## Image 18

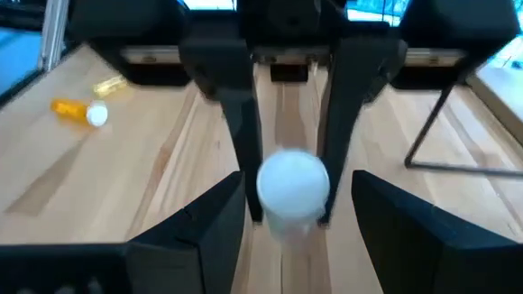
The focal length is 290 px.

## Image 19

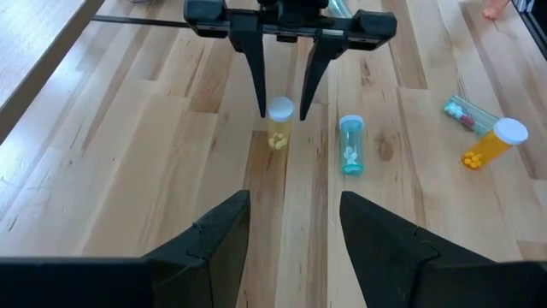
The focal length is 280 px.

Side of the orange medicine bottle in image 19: right.
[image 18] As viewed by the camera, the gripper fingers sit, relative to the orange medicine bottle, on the right.
